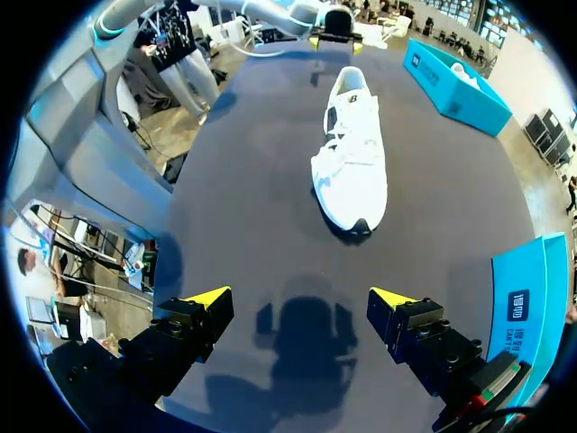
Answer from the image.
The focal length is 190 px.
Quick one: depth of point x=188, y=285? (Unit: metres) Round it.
0.25m

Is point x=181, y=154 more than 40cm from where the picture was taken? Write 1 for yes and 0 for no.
1

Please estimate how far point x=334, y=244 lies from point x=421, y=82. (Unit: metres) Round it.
0.63m

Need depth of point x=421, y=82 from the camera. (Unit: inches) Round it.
16in

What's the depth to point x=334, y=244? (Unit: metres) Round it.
0.26m

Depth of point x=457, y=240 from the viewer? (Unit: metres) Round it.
0.25m

